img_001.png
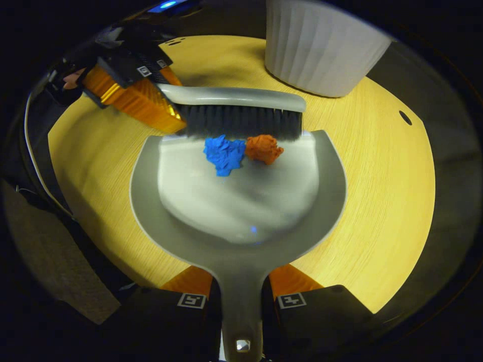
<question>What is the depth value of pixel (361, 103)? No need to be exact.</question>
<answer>9 in</answer>
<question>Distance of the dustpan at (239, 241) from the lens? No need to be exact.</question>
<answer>6 in</answer>
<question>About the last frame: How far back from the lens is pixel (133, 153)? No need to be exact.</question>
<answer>8 in</answer>
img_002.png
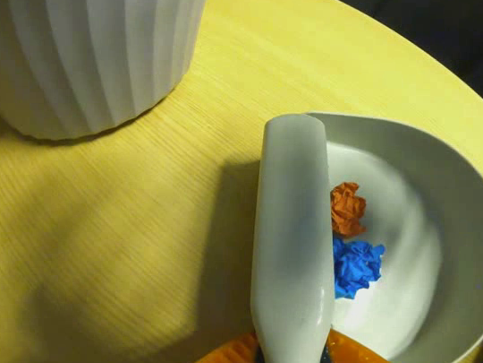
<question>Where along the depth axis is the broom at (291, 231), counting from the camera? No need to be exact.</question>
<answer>4 in</answer>
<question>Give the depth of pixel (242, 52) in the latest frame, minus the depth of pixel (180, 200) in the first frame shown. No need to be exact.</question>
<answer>4 in</answer>
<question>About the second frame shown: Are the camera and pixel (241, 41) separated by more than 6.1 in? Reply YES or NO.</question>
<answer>YES</answer>
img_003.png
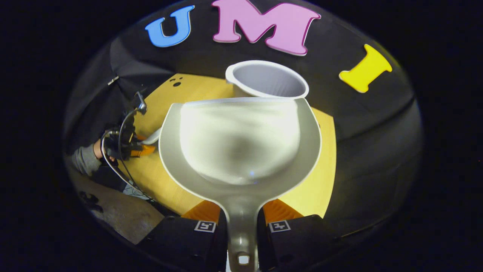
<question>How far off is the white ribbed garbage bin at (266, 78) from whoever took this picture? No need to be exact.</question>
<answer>16 in</answer>
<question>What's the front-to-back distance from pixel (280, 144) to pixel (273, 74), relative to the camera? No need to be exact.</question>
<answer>9 in</answer>
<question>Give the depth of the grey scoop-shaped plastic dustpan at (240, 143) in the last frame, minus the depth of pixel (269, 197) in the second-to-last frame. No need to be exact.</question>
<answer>2 in</answer>
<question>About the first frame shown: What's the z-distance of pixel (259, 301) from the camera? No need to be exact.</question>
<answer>3 in</answer>
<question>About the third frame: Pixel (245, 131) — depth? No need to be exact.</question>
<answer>7 in</answer>
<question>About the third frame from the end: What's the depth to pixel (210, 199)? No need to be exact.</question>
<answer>7 in</answer>
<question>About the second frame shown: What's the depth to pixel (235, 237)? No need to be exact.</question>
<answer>7 in</answer>
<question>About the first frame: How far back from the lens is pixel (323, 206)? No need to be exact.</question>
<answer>6 in</answer>
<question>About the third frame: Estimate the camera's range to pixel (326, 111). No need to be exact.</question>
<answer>21 in</answer>
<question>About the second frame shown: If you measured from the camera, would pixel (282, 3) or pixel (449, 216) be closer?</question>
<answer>pixel (449, 216)</answer>
